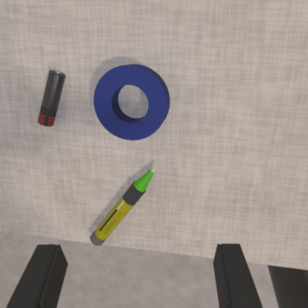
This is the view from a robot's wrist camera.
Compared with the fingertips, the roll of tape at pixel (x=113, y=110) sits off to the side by 1.2 inches left.
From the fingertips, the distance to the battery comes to 7.1 inches.
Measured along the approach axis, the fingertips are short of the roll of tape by 5.6 inches.
